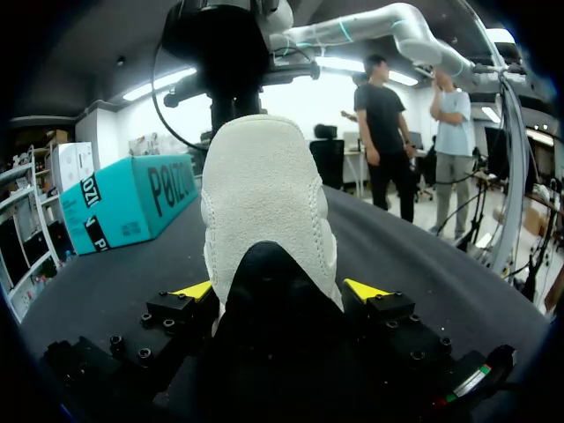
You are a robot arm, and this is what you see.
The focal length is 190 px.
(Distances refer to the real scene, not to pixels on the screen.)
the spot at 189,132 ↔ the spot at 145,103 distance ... 1.27 m.
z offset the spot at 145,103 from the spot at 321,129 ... 0.40 m.
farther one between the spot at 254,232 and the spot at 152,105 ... The spot at 152,105.
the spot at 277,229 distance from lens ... 0.07 m.
